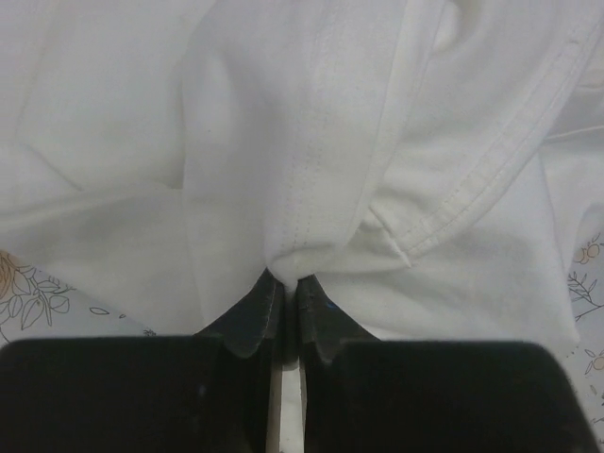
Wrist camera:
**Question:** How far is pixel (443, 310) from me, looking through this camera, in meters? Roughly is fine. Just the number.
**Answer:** 0.14

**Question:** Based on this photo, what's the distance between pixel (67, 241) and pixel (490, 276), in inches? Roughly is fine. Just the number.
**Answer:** 7

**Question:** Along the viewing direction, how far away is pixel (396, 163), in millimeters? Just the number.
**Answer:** 111

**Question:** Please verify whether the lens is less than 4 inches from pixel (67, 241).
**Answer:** Nope

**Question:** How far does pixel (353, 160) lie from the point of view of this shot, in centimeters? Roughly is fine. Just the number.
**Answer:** 10

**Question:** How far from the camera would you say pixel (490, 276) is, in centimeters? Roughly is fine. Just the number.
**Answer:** 14

